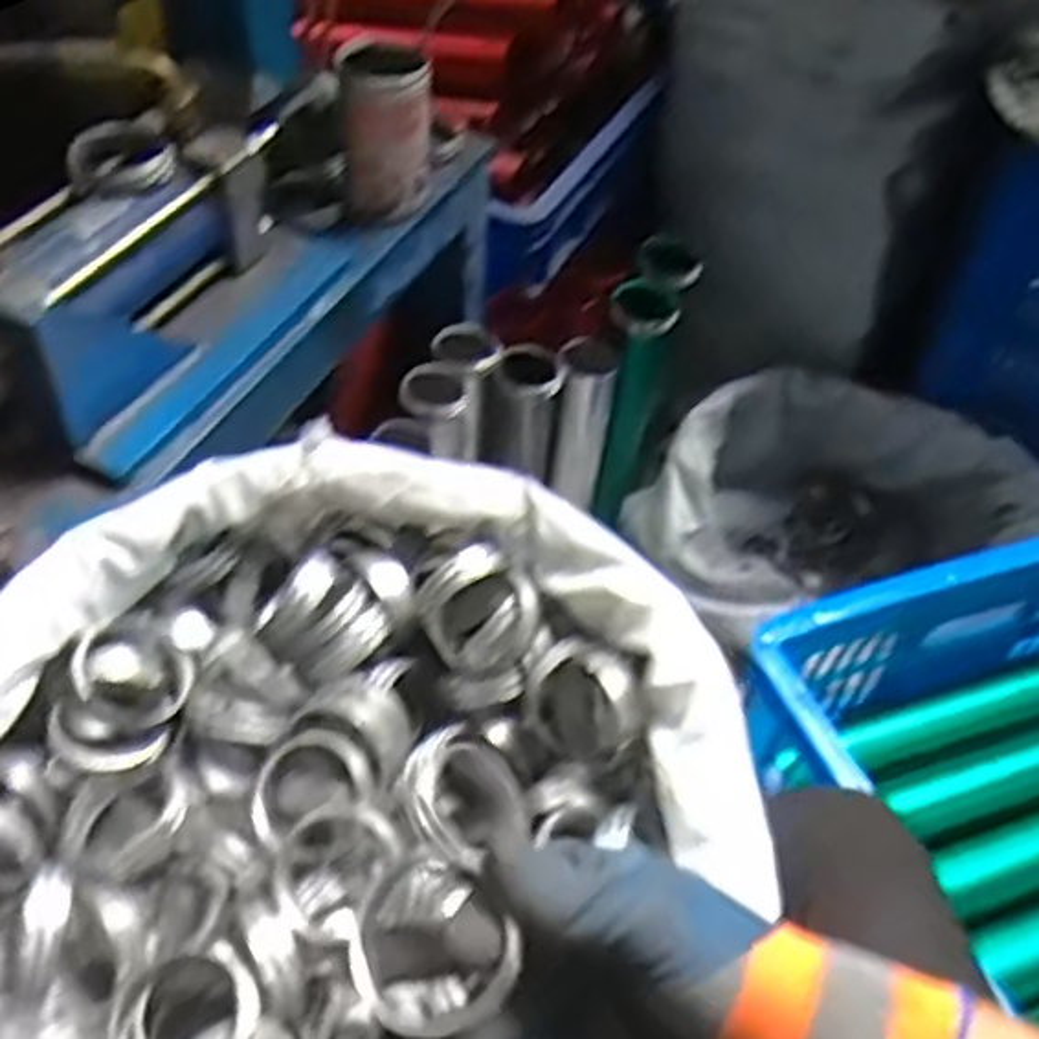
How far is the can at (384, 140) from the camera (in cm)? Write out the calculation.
Opposite edges: (381, 40), (394, 217)
True size ≈ 13.0 cm
Size in the image = √((394 − 381)² + (217 − 40)²) = 177 px
Focal length ≈ 1050 px
Depth = focal length × true size / size in the image = 1050 × 13.0 / 177 = 77.1 cm
